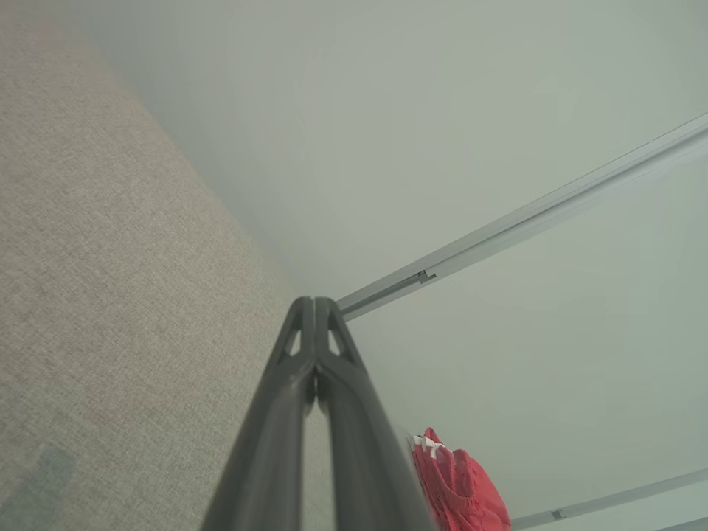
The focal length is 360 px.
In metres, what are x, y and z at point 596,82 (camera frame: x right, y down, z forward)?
(0.384, -0.291, 0.607)

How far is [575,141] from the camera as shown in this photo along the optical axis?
2.128 feet

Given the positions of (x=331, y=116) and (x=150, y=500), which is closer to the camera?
(x=150, y=500)

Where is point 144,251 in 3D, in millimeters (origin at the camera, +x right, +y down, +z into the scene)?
(-140, -10, 231)

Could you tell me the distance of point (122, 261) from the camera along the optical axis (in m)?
0.210

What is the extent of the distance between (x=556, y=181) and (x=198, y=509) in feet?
2.390

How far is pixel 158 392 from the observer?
0.612 ft

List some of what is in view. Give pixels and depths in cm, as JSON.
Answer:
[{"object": "garment", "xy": [459, 486], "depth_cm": 49.1}]

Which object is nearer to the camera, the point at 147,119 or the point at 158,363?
the point at 158,363

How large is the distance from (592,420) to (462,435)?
0.341m

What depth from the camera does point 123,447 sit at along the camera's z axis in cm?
15.6

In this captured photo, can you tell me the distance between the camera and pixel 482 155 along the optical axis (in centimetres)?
65.5

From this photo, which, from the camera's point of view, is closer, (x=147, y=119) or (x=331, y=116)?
(x=147, y=119)

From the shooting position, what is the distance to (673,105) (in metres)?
0.624

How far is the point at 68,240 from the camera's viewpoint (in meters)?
0.183

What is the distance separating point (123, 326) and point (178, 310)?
0.046 m

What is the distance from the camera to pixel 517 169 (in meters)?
0.669

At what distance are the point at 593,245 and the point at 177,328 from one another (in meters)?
0.788
